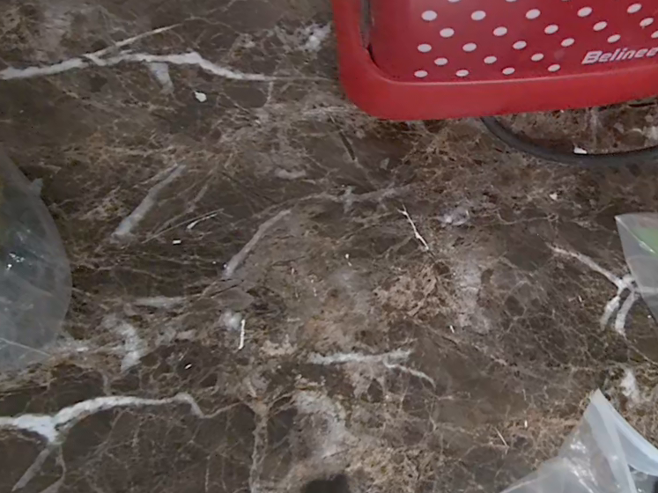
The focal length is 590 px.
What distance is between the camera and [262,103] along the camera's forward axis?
33.3cm

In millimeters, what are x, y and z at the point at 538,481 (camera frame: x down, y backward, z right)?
(104, -276, 99)

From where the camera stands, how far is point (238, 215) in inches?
12.57

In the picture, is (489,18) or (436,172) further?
(436,172)

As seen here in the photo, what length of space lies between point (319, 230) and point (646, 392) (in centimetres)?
18.4

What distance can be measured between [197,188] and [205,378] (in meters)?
0.086

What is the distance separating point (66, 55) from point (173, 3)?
58mm

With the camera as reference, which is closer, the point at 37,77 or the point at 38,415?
the point at 38,415

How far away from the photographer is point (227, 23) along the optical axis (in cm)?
34.5

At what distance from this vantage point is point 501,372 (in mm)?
289

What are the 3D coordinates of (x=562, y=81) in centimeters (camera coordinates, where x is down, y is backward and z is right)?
(-8.0, -28.4, 12.0)

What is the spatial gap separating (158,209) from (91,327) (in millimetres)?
56

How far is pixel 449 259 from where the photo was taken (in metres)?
0.304

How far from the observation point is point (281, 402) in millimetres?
297

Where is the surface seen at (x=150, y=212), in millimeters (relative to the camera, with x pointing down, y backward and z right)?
(-18, -324, -81)

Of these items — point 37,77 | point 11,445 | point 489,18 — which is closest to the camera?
point 489,18

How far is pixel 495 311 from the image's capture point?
296 millimetres

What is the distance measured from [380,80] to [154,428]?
17.8cm

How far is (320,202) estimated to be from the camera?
317 millimetres

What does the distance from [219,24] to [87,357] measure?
16.9 centimetres

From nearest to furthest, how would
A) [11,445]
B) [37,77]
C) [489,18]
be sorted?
[489,18] < [11,445] < [37,77]

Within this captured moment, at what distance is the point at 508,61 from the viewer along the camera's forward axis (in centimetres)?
26.9

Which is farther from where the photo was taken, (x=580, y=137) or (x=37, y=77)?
(x=37, y=77)
